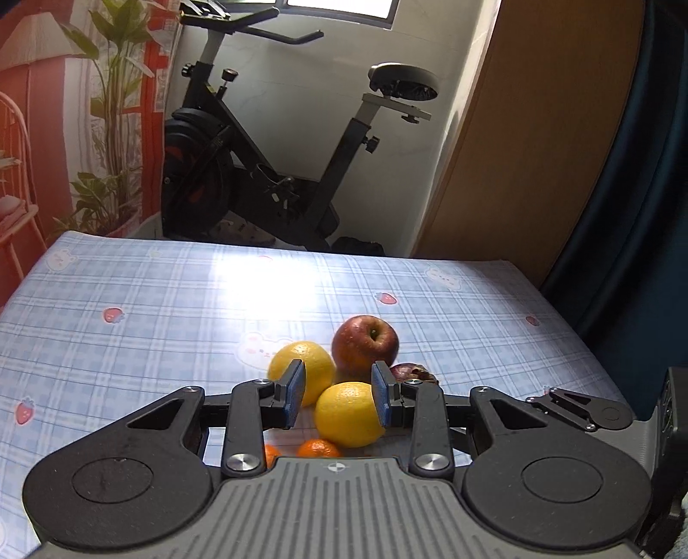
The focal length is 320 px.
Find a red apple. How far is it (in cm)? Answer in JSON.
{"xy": [364, 340], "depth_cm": 29.5}
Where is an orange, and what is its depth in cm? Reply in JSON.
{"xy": [316, 447], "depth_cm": 22.6}
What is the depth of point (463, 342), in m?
0.402
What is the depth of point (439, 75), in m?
0.936
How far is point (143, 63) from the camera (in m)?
0.620
